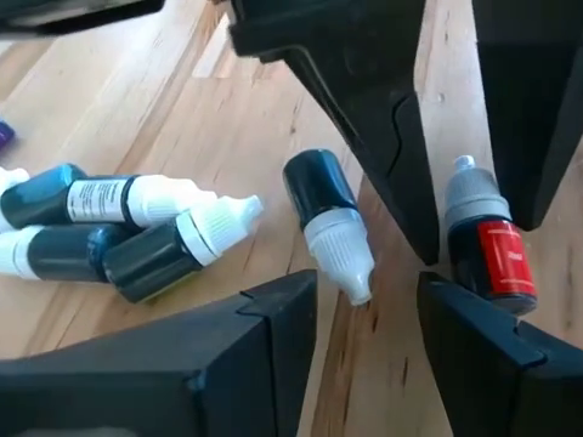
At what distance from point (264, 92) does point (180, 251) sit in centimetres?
8.5

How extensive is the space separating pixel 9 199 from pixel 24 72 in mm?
114

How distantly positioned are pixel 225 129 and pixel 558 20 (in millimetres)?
121

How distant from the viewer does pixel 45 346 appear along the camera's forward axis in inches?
5.27

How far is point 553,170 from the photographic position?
10.1cm

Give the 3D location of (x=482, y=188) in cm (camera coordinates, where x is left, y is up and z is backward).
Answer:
(-5.9, 0.9, -11.6)

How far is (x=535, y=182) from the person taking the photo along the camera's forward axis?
0.343 feet

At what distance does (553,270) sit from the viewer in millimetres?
105

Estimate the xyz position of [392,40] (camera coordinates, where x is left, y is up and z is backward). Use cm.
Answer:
(-2.0, 3.6, -7.7)

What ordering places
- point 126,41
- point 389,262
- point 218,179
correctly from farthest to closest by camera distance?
point 126,41 → point 218,179 → point 389,262

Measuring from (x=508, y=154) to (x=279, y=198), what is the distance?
0.249ft

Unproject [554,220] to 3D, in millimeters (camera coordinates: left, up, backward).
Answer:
(-81, -1, -113)

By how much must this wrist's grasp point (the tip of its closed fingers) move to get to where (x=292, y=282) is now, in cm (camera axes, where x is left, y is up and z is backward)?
(2.2, 0.3, 0.9)

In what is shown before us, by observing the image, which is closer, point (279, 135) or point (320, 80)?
point (320, 80)

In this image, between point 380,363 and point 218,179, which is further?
point 218,179

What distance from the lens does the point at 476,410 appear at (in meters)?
0.069

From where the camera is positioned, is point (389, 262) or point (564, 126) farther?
point (389, 262)

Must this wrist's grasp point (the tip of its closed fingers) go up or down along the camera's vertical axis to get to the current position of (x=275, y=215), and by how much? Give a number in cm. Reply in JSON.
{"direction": "up", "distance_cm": 2.0}

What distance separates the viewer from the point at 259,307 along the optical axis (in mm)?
74

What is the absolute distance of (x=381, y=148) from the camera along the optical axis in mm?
91

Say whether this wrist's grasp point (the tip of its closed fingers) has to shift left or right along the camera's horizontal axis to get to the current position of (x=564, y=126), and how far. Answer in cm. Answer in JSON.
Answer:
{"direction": "right", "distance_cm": 4.8}

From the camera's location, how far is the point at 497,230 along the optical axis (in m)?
0.105

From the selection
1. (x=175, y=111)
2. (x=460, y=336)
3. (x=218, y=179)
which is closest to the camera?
(x=460, y=336)

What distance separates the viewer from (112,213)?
0.135 m

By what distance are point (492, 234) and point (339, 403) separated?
6.2 cm

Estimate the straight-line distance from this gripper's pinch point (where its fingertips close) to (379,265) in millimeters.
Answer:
14

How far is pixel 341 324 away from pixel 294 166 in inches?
2.02
